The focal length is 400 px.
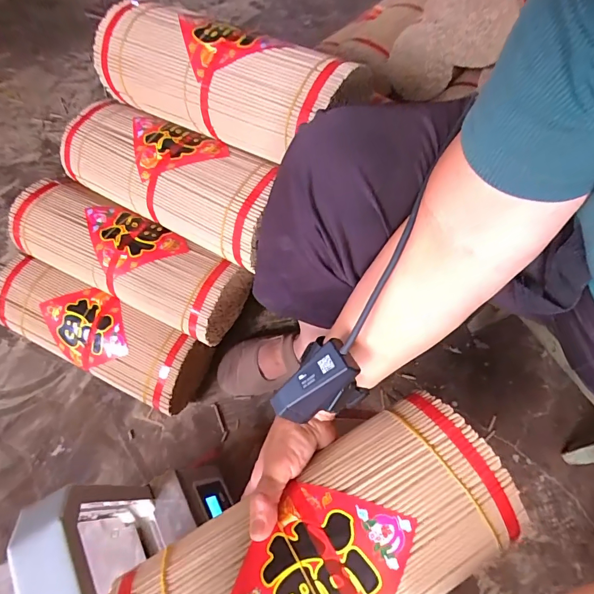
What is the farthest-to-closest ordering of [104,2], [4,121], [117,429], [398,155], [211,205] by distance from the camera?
[104,2] → [4,121] → [117,429] → [211,205] → [398,155]

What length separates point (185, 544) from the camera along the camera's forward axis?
1.065 feet

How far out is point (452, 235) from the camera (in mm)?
251

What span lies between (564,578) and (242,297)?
1.970 ft

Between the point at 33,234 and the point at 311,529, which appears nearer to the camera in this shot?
the point at 311,529

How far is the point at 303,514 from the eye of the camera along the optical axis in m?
0.307

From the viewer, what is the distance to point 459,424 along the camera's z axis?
1.077 feet

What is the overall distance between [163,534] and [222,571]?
147 millimetres

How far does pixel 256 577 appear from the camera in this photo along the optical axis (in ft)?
0.934

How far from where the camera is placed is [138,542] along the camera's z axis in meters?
0.401

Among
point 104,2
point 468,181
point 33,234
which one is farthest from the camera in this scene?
point 104,2

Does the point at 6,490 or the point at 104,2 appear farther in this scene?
the point at 104,2

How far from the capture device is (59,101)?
958 mm

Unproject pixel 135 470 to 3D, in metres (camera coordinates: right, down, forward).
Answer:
(-0.239, 0.257, 0.579)

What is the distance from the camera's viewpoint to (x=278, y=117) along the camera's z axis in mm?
403

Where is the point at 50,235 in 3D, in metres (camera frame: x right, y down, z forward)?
(-0.327, -0.081, 0.526)

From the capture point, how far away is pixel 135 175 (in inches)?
19.42

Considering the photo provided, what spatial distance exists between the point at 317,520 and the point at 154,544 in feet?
0.700

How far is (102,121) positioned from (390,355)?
0.480 m

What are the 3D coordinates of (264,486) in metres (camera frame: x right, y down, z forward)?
(-0.026, 0.153, 0.317)

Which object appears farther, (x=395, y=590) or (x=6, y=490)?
(x=6, y=490)

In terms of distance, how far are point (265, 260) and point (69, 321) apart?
0.355 meters

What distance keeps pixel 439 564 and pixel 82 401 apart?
0.563m
